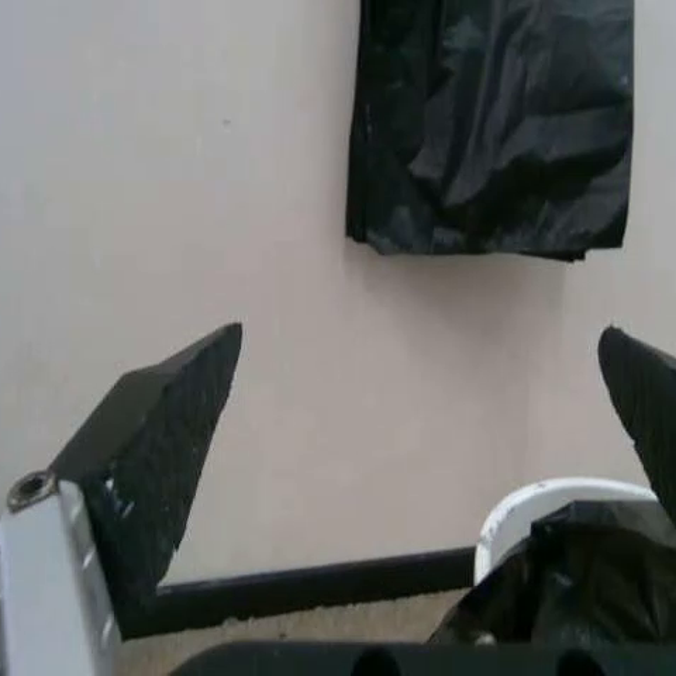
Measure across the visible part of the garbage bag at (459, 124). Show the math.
Physical size ≈ 29.2 cm
Edges: (354, 121), (631, 130)
Size in the image = √((631 - 354)² + (130 - 121)²) = 277 px
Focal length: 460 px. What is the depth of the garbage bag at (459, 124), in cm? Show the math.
Depth = focal length · physical size / size in the image = 460 · 29.2 / 277 = 48.5 cm
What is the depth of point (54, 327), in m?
0.508
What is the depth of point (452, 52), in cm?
50.9
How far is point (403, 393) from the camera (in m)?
0.624
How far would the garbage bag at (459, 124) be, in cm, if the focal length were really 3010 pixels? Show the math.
Depth = focal length · physical size / size in the image = 3010 · 29.2 / 277 = 317.3 cm
